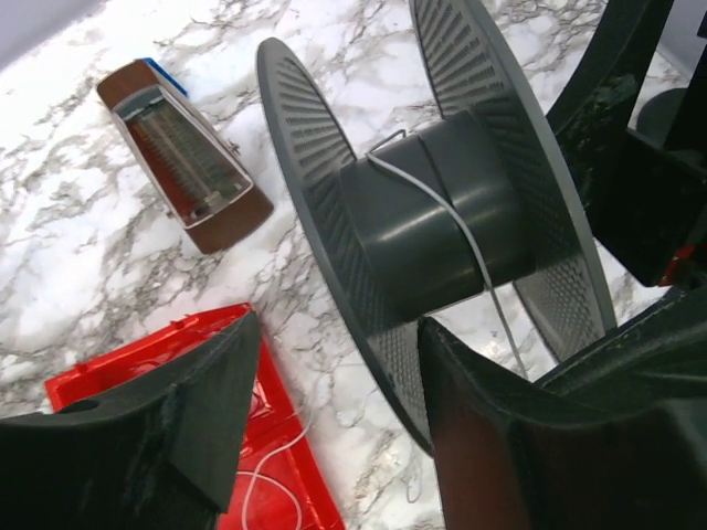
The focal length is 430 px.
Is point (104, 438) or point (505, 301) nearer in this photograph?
point (104, 438)

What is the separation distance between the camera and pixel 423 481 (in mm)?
446

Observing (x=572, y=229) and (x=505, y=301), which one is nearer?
(x=572, y=229)

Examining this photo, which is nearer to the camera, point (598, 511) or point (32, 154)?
point (598, 511)

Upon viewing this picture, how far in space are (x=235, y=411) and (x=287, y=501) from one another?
371mm

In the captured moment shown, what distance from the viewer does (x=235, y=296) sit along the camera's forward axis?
1.525ft

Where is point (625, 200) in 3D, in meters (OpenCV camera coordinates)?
(0.111, -0.029, 0.176)

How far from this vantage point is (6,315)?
1.466 ft

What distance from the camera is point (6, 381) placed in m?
0.437

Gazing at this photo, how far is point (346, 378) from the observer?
18.04 inches

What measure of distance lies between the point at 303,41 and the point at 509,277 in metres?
0.469

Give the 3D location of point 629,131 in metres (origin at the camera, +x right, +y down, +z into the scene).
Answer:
(0.108, -0.055, 0.170)

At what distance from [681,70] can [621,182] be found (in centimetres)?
52.4

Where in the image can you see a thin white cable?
(465, 231)

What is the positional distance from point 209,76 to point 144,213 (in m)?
0.178

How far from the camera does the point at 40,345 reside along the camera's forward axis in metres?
0.444

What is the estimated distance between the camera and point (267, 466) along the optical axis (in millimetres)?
433

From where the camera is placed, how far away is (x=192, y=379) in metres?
0.090
